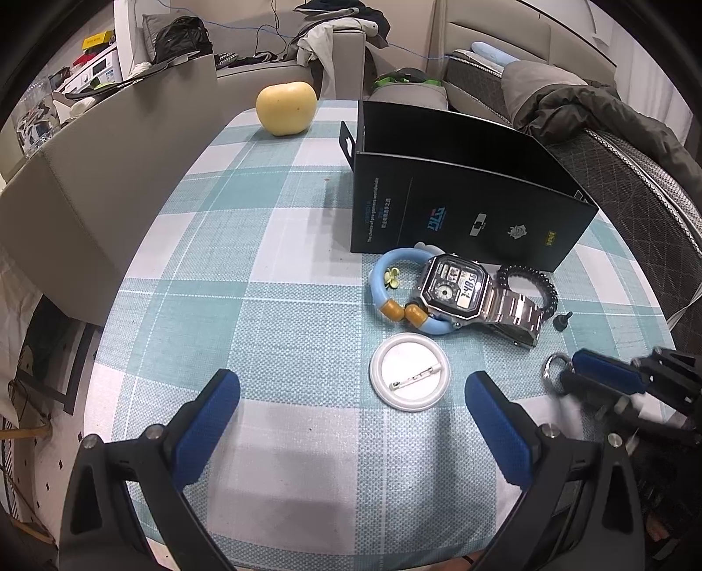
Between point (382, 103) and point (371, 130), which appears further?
point (371, 130)

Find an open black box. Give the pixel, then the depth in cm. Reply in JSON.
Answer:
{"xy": [461, 211], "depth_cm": 14.3}

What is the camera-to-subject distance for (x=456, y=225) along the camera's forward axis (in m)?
0.15

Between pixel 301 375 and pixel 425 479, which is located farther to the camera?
pixel 301 375

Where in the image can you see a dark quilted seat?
(637, 198)

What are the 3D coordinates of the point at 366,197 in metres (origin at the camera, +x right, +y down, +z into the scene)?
(0.009, -0.055, 0.141)

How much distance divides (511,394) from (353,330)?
99 mm

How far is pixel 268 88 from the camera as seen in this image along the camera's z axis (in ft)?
0.78

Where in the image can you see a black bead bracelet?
[549, 286]

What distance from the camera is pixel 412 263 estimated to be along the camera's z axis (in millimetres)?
175

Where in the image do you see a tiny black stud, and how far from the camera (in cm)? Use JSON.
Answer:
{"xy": [562, 321], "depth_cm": 14.8}

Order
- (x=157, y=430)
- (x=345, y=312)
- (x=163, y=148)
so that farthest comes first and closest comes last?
(x=163, y=148) → (x=345, y=312) → (x=157, y=430)

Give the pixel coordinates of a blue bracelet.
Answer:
[377,280]

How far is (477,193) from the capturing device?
0.13 m

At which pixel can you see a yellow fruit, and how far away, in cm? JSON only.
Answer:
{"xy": [286, 106], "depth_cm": 24.4}

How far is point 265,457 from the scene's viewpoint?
0.350ft

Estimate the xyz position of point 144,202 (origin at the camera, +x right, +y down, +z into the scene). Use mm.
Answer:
(-250, -117, 242)

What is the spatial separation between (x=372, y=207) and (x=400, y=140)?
0.12 metres

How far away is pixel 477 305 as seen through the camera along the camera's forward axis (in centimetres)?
13.5

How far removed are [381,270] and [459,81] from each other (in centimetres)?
164.5

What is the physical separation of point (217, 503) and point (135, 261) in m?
0.19

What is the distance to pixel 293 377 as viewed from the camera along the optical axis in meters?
0.13

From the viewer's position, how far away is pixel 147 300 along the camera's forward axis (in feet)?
0.49
